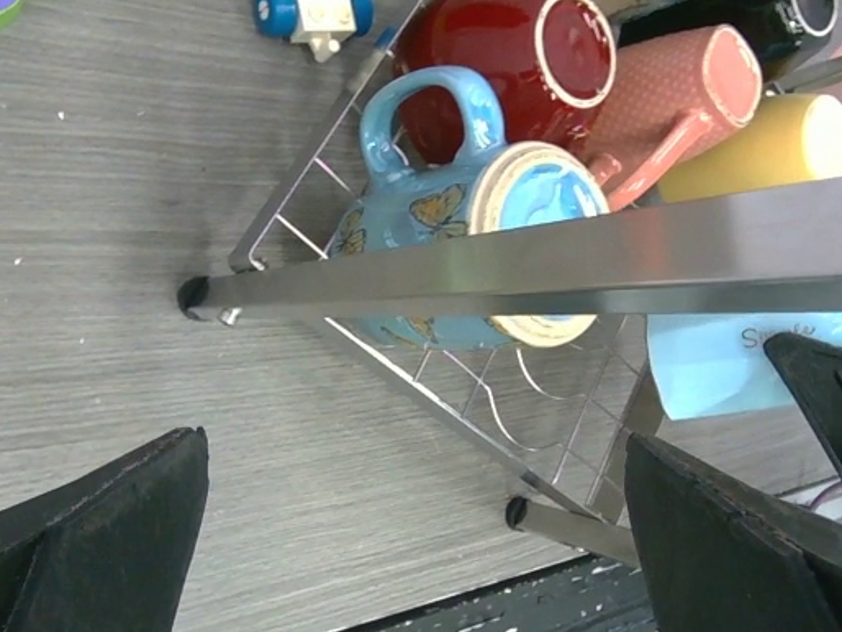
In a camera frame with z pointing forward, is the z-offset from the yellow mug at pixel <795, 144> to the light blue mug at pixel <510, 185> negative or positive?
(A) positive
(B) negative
B
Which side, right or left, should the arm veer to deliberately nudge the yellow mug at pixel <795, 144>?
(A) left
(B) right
B
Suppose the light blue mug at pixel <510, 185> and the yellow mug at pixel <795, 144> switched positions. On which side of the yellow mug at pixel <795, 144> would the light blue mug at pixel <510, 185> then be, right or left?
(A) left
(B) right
B
